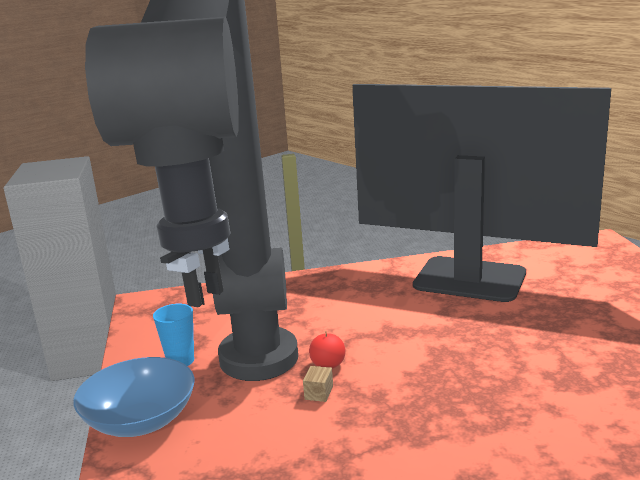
Prompt: Where along the depth axis is the block at (318, 383), counting from the camera, in meters?
Response: ~1.18 meters

Prompt: Depth of the surface at (350, 136) from the viewer, in meters?
Response: ~5.16 meters

Prompt: Which one is less deep in the scene, the monitor at (481, 172) or the bowl at (134, 396)?
Response: The bowl

Prompt: which one is more distant the surface at (207, 59) or the cup at (176, 332)
Response: The cup at (176, 332)

